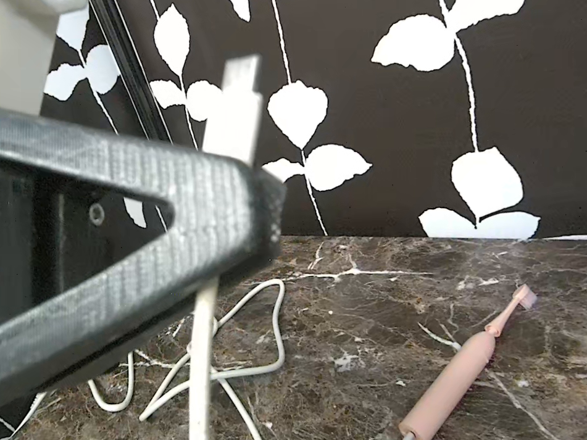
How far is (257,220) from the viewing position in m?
0.073

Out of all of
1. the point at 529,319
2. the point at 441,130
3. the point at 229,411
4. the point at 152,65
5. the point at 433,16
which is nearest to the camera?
the point at 229,411

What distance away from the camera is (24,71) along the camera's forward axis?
11.4 centimetres

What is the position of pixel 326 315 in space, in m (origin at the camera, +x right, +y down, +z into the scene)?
(0.037, 0.119, 0.575)

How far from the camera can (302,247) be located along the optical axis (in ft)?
2.387

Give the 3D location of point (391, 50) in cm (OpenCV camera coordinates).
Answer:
(11.8, -20.5, 59.4)

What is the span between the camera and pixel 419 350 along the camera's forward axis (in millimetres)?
494

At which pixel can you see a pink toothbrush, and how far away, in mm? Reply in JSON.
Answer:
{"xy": [453, 390], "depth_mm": 424}

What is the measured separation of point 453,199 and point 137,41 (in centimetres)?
59.0

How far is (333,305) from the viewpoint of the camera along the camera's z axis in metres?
0.588

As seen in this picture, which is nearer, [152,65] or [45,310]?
[45,310]

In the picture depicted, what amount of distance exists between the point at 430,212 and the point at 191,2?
481 mm

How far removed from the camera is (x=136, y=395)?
516 mm

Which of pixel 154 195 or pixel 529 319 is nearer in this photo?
pixel 154 195

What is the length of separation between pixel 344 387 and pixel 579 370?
203mm

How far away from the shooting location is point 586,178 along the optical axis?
0.588 metres

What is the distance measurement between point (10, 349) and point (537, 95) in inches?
23.99

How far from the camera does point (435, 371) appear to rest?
1.533ft
